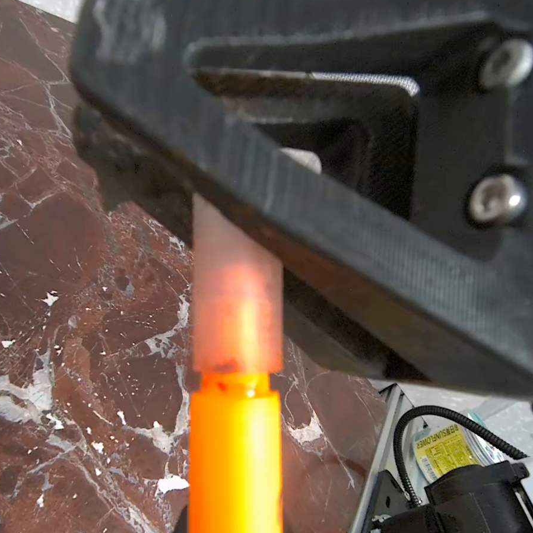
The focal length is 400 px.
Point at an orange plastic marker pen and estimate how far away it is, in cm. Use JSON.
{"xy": [236, 288], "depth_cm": 6.3}
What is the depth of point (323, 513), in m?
0.381
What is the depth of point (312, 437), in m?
0.435
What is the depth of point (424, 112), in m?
0.075
